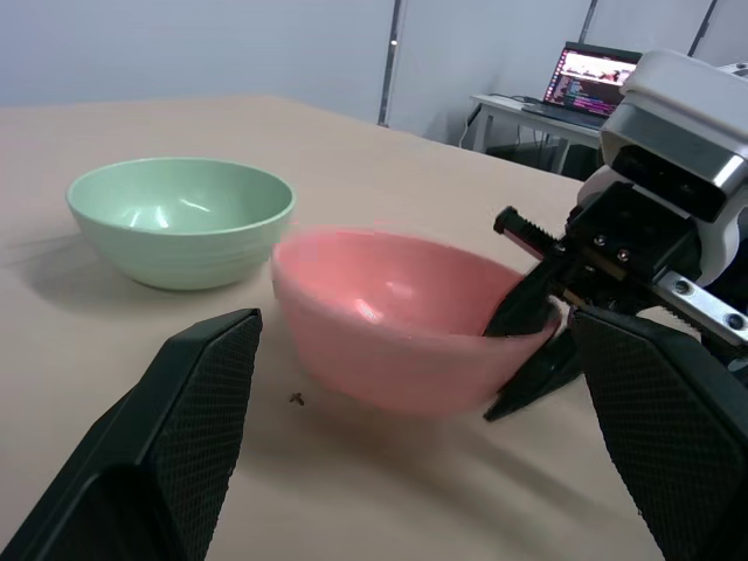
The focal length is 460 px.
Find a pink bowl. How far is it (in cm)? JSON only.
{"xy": [388, 312], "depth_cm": 26.7}
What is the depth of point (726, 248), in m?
0.158
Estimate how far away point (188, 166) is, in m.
0.342
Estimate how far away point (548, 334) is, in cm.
18.2
